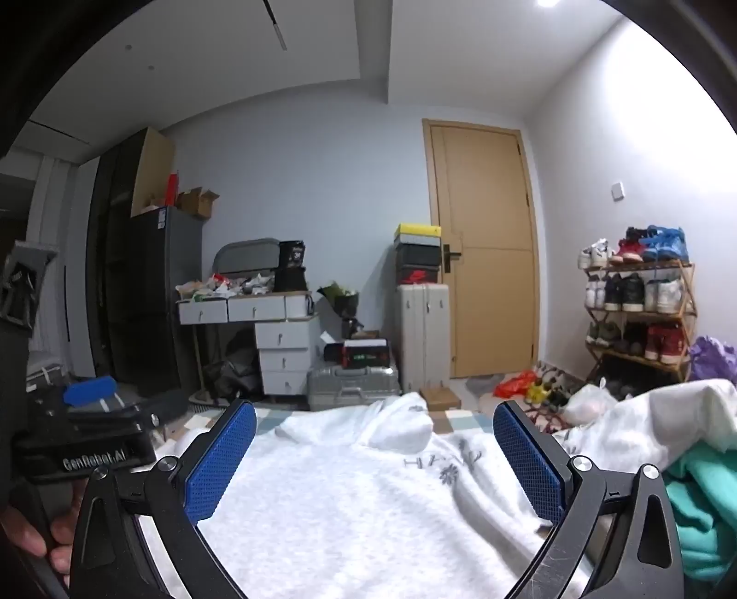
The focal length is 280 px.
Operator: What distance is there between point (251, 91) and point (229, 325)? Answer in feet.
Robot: Approx. 7 feet
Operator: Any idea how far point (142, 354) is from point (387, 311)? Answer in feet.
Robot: Approx. 6 feet
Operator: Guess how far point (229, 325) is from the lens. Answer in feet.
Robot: Approx. 7 feet
